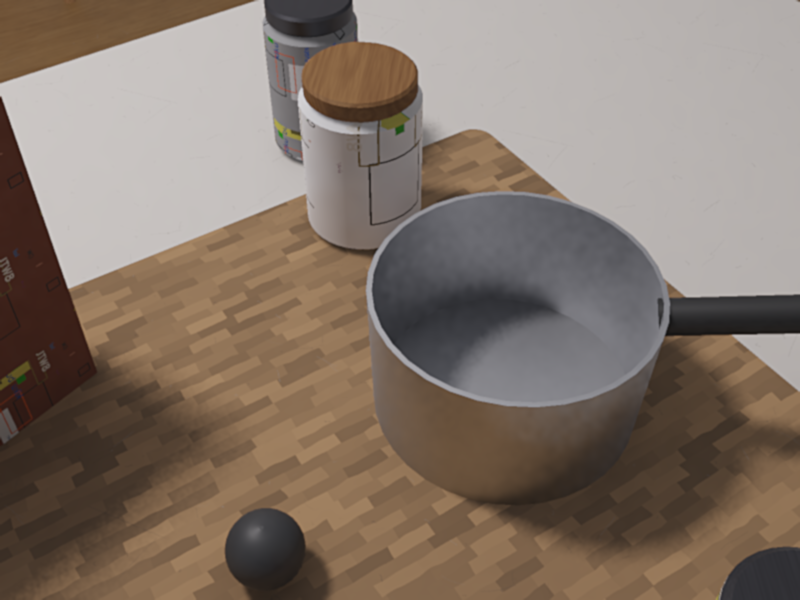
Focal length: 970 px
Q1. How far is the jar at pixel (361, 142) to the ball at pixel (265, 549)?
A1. approx. 10.7in

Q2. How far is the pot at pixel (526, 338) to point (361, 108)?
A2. approx. 7.3in

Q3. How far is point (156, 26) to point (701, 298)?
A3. approx. 71.3in

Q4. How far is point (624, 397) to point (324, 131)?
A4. approx. 10.3in

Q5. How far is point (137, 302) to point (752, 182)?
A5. approx. 18.8in

